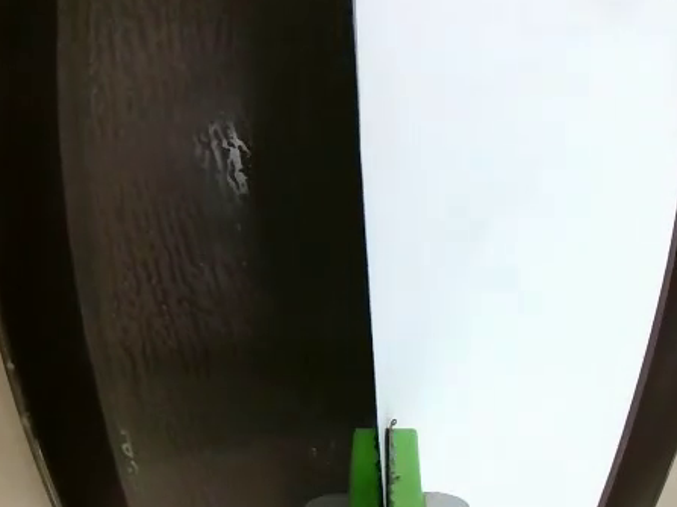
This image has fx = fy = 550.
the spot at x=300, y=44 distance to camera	14.3cm.
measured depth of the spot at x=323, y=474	18.7cm.
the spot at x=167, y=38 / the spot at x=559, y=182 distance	14.1cm.
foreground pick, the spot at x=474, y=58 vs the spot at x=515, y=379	The spot at x=474, y=58.
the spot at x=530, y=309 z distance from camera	20.1cm.
